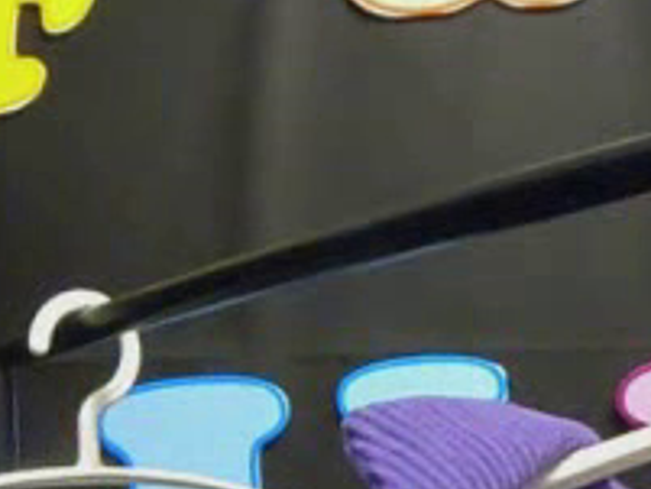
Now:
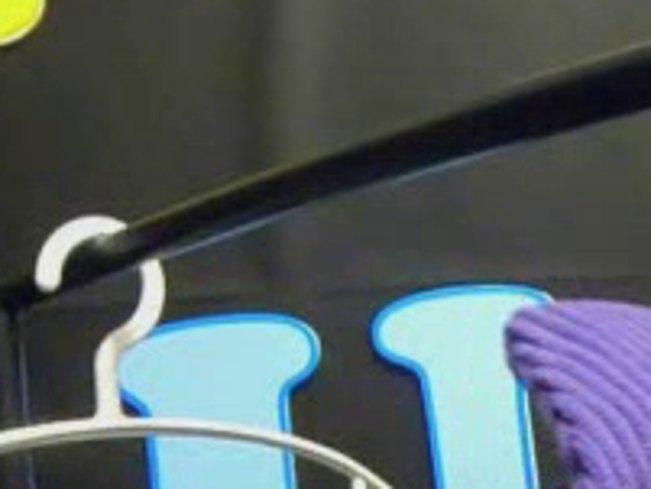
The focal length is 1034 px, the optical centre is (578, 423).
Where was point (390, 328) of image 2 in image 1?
[353, 393]
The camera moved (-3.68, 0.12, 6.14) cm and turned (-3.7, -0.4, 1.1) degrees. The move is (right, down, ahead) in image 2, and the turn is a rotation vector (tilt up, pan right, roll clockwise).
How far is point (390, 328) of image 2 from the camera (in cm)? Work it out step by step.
Same point in image 1: (353, 393)
Lens distortion: too large to triangulate
Estimated depth ≈ 73.1 cm
